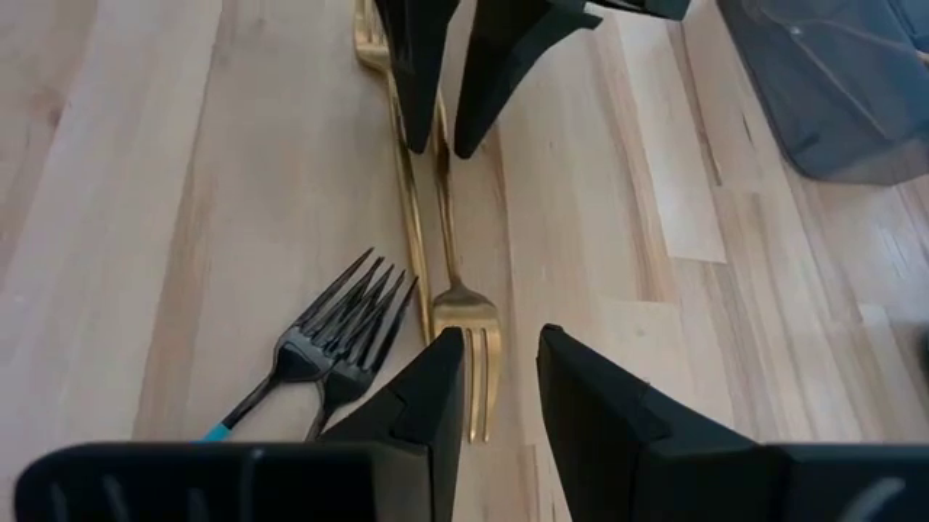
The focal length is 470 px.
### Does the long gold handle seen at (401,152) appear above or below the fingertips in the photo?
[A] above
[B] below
A

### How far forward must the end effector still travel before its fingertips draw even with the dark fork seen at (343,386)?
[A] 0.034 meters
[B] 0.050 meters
B

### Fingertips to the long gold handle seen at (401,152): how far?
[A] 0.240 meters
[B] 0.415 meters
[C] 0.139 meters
C

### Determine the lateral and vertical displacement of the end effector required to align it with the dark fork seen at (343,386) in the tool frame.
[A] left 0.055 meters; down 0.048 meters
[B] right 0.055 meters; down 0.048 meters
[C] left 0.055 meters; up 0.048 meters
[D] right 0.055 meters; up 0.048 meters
A

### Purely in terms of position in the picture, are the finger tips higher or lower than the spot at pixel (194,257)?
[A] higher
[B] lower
B

